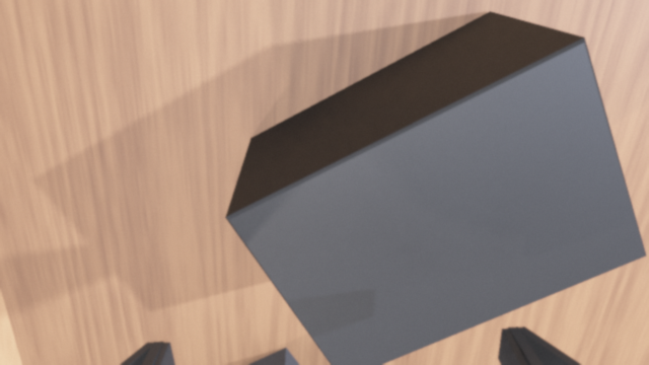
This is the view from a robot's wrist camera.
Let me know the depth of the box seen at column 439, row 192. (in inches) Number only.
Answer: 4.9
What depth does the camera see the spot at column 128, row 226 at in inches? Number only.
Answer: 7.9
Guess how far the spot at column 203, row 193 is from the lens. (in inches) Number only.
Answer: 7.6
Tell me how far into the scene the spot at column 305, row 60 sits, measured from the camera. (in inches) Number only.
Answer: 6.8
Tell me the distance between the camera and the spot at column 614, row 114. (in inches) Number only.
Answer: 7.3
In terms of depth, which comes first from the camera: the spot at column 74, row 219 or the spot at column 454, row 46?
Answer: spot at column 454, row 46
